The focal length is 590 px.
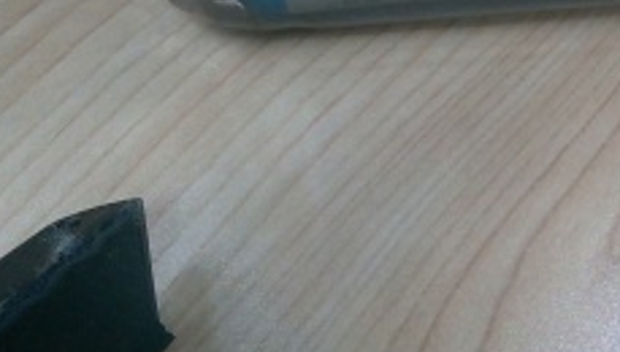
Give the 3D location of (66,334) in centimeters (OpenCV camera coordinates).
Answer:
(-2.7, 1.8, 7.0)

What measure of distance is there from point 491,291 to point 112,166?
74mm

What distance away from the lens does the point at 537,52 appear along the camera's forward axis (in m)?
0.12

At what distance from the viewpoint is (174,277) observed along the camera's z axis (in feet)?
0.35

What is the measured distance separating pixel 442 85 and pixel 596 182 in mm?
36

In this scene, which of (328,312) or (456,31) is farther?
(456,31)

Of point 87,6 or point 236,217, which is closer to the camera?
point 236,217

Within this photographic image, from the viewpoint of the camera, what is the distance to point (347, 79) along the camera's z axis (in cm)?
12.1

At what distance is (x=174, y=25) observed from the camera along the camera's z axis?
0.13 m

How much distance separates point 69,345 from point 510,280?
68 millimetres

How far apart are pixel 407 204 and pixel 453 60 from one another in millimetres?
34

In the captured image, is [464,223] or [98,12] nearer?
[464,223]

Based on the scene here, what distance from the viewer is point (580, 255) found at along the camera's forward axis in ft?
0.33

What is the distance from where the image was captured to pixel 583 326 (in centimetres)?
9.3

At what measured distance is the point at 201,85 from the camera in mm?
123

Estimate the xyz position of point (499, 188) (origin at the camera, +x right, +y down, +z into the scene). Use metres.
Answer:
(0.036, 0.002, 0.107)

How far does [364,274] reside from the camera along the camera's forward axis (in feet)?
0.33

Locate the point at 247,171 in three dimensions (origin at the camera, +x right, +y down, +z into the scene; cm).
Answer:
(-1.1, -0.1, 11.3)

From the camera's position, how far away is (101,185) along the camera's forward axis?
11.5 cm

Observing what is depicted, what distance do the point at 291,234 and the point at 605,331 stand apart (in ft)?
0.19

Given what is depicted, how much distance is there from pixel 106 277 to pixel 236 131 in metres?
0.05
